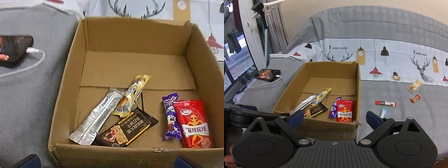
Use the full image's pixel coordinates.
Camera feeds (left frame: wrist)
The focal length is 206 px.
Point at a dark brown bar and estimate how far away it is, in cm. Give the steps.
Pixel: (127, 128)
Opposite edges: (117, 121), (131, 142)
Apparent size = sqrt((131 - 117)^2 + (142 - 121)^2) = 25 px
Physical size: about 4.7 cm
Depth = focal length * physical size / apparent size = 206 * 4.7 / 25 = 38.7 cm
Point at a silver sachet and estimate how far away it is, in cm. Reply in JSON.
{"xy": [98, 119], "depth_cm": 37.7}
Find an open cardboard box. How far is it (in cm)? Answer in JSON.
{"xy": [70, 77], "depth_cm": 36.7}
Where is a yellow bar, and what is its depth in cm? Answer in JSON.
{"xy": [133, 95], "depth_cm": 41.2}
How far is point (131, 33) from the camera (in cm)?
48.6
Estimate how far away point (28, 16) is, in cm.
40.3
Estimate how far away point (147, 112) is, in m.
0.41
